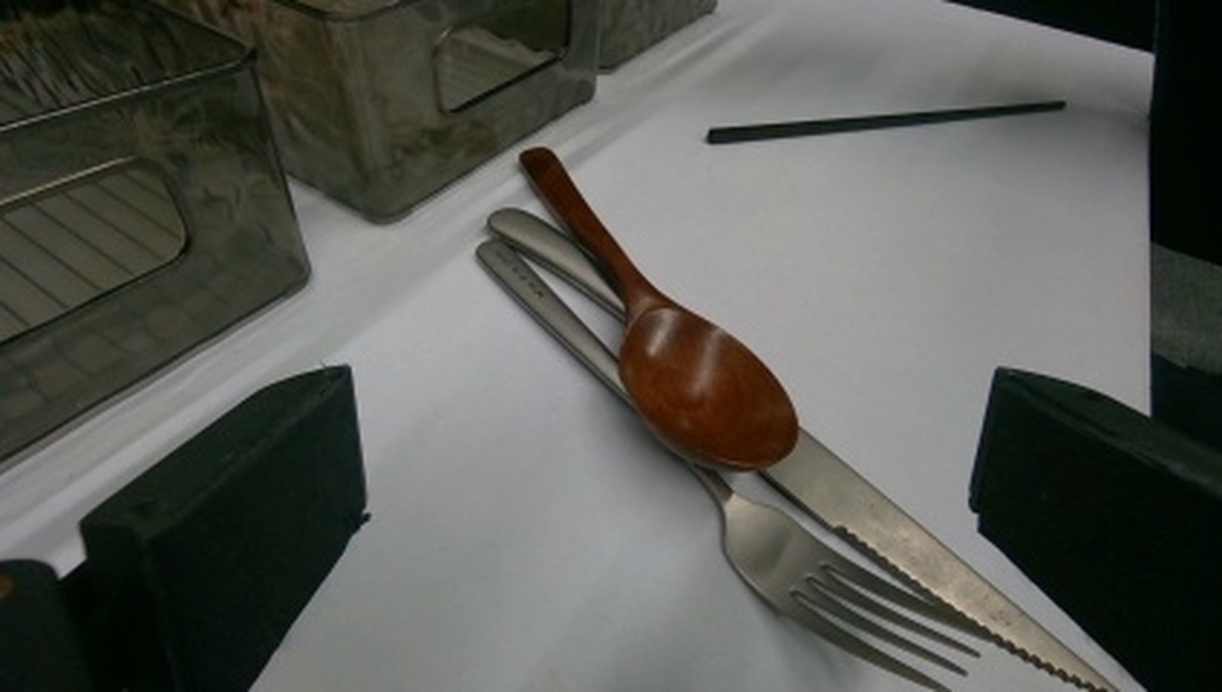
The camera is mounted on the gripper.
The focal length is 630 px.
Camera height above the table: 16 cm.
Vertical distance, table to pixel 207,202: 4 cm.
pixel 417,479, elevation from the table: 0 cm.
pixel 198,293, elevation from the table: 2 cm.
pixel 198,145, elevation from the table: 6 cm.
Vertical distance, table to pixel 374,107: 5 cm.
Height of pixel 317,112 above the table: 4 cm.
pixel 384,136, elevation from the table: 4 cm.
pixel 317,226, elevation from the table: 0 cm.
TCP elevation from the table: 7 cm.
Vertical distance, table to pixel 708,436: 2 cm.
